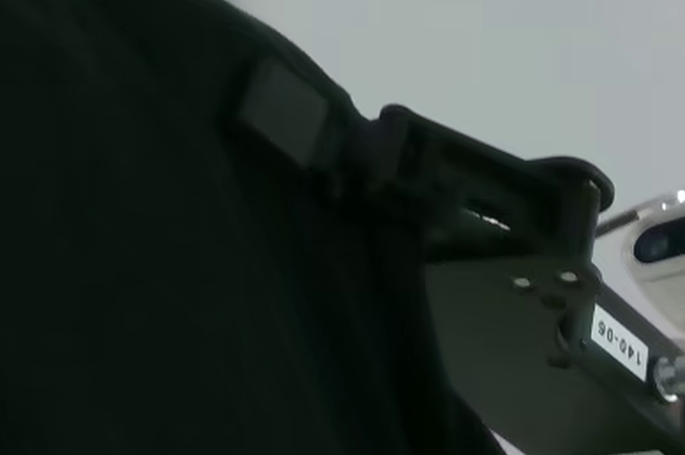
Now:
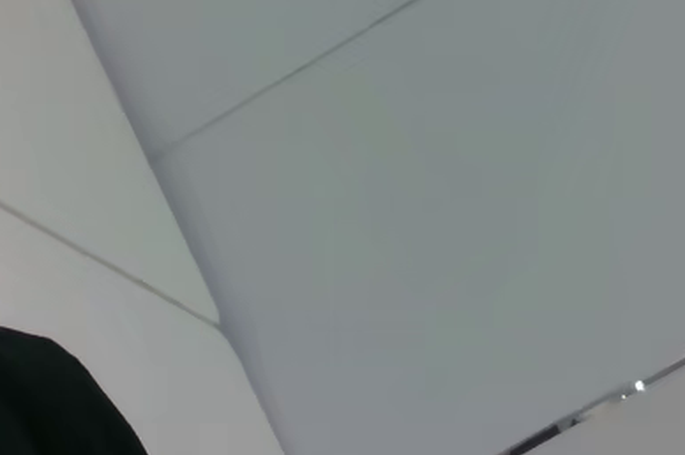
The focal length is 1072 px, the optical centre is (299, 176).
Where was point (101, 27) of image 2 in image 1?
out of view
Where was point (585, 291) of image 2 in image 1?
out of view
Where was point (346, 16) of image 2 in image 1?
out of view
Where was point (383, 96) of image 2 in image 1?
out of view
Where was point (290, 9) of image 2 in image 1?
out of view
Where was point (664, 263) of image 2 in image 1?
out of view
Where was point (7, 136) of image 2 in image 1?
out of view
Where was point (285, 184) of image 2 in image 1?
out of view
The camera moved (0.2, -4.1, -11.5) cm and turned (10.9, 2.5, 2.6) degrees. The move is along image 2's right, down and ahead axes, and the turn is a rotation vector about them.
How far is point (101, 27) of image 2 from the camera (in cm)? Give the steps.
Same point in image 1: out of view, so can't triangulate
Depth by eye ≈ 104.6 cm
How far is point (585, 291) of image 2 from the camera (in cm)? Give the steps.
Same point in image 1: out of view, so can't triangulate
Depth by eye ≈ 84.4 cm
